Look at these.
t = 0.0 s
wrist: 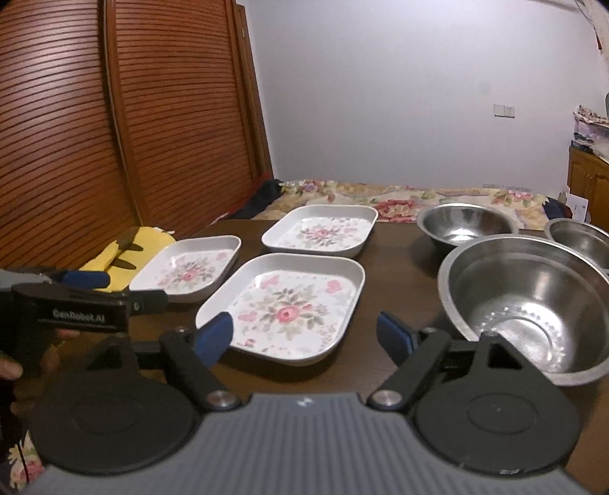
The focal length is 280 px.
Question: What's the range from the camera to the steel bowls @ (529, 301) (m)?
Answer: approximately 0.19 m

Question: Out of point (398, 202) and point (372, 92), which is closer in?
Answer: point (398, 202)

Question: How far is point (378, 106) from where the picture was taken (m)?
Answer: approximately 1.78 m

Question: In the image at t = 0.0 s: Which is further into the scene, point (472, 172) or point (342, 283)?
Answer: point (472, 172)

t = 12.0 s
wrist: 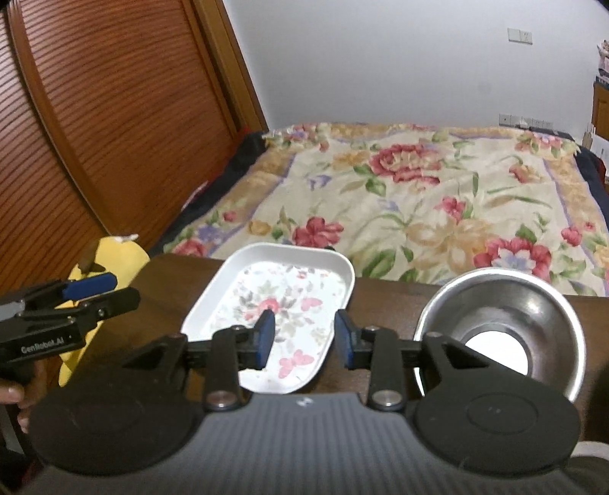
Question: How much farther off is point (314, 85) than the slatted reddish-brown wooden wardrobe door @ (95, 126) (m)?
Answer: approximately 1.14 m

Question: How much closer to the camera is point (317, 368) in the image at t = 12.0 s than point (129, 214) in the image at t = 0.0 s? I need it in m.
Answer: 0.59 m

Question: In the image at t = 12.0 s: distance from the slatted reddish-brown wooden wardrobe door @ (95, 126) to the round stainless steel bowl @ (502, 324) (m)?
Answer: approximately 0.93 m

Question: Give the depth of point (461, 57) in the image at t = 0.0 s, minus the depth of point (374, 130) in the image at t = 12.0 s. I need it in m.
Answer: 0.26 m

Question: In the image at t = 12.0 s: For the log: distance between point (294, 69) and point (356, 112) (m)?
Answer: approximately 0.53 m

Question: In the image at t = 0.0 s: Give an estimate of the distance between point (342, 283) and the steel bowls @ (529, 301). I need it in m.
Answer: approximately 0.19 m

